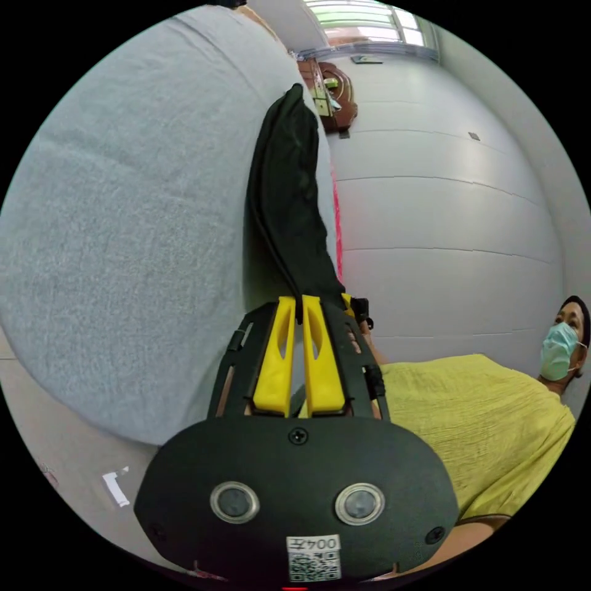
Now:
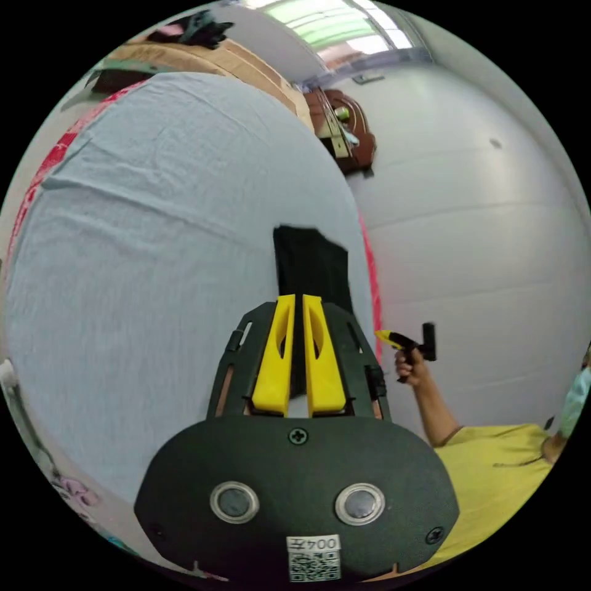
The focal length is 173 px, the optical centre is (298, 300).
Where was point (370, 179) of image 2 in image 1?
[346, 140]
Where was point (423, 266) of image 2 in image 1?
[388, 219]
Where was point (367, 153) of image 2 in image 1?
[346, 118]
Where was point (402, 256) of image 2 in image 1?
[368, 208]
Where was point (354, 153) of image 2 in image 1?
[334, 116]
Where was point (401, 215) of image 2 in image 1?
[370, 173]
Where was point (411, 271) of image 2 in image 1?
[376, 223]
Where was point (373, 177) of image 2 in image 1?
[349, 139]
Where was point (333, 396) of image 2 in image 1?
on the gripper
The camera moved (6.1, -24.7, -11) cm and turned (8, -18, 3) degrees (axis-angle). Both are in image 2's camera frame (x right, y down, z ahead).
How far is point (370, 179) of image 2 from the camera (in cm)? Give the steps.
Same point in image 1: (346, 140)
Lens distortion: too large to triangulate
Depth ~ 128.7 cm
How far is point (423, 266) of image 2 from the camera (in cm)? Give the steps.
Same point in image 1: (388, 219)
Lens distortion: too large to triangulate
Depth ~ 101.5 cm
